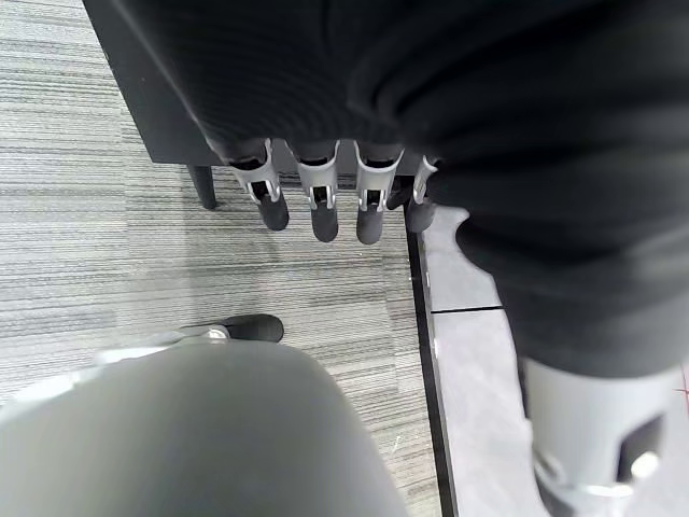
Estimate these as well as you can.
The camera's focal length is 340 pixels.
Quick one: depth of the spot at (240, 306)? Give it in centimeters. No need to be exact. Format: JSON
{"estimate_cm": 62}
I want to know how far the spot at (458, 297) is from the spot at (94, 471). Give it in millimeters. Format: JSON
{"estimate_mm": 573}
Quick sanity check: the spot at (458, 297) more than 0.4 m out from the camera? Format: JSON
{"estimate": true}
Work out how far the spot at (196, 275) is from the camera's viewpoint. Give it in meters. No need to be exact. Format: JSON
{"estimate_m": 0.60}
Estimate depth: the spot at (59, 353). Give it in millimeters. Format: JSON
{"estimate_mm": 532}
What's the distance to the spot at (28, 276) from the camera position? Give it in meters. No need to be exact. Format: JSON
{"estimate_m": 0.52}
